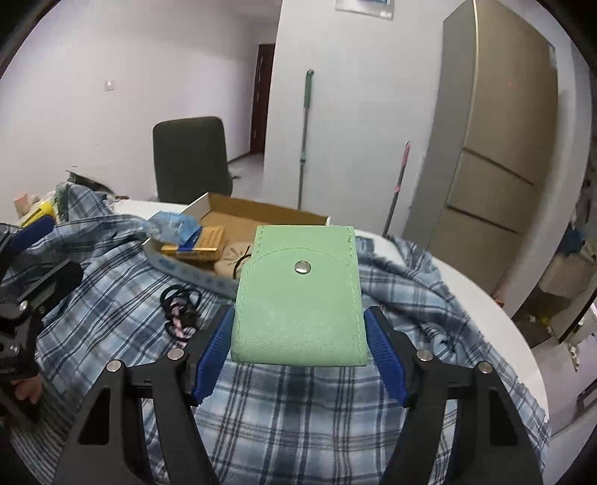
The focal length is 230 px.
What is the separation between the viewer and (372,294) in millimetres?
294

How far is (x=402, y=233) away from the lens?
1385mm

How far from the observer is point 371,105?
103.6 cm

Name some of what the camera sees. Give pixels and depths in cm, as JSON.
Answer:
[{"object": "flat green pouch", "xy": [298, 295], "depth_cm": 12.4}, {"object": "plaid shirt", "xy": [335, 422], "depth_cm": 16.1}]

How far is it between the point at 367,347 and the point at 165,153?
3.714 ft

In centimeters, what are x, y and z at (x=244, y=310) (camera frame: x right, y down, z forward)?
(-2.8, 3.2, 11.7)

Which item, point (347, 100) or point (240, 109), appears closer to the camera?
point (347, 100)

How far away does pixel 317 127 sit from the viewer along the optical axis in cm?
117.5

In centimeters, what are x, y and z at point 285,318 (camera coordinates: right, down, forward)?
(-0.6, 3.6, 11.5)

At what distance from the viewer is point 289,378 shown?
19.7cm

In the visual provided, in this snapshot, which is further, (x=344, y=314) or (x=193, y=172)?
(x=193, y=172)

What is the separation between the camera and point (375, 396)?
0.591 feet

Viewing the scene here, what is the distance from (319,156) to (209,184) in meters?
0.645

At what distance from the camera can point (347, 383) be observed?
196 millimetres

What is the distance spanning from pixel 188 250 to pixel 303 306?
0.730 ft

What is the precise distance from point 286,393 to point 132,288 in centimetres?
24.0

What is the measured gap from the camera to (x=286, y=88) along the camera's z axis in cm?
107.7
